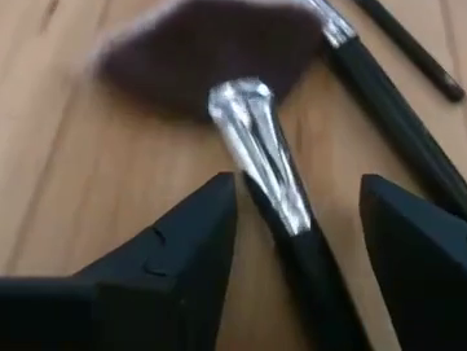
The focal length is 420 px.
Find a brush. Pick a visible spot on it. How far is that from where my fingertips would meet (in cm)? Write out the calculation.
Where the fingertips would meet: pixel (300, 195), depth ≈ 11.0 cm
Brush: pixel (366, 80), depth ≈ 11.9 cm
Forward = object depth - fingertip depth = 11.9 - 11.0 = 0.9 cm
Right of the fingertips ≈ 2.0 cm
Down from the fingertips ≈ -3.1 cm
Straight-line distance = √(forward² + right² + down²) = √(0.9² + 2.0² + (-3.1)²) = 3.8 cm
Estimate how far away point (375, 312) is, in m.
0.096
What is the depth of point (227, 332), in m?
0.090
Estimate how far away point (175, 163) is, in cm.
9.9
